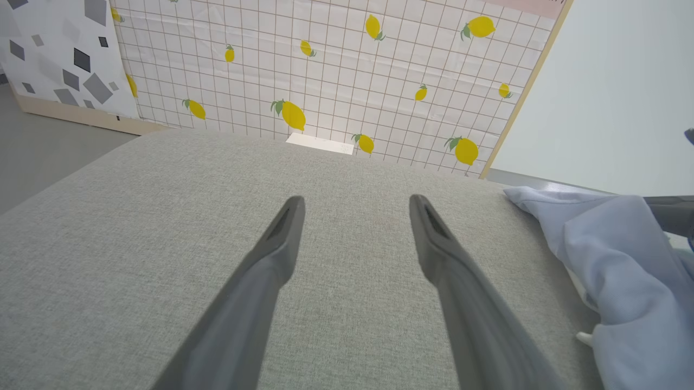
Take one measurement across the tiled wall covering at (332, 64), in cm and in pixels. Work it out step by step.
Physical size: about 124.8 cm
Edge pixels: (116, 28), (519, 96)
Apparent size = sqrt((519 - 116)^2 + (96 - 28)^2) = 409 px
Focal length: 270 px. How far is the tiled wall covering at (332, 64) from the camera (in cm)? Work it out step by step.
Distance = focal length * physical size / apparent size = 270 * 124.8 / 409 = 82.4 cm
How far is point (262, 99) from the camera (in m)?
0.868
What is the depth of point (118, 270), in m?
0.188
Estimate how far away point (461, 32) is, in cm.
70.3
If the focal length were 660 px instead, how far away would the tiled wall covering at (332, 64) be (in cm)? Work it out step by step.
Distance = focal length * physical size / apparent size = 660 * 124.8 / 409 = 201.4 cm
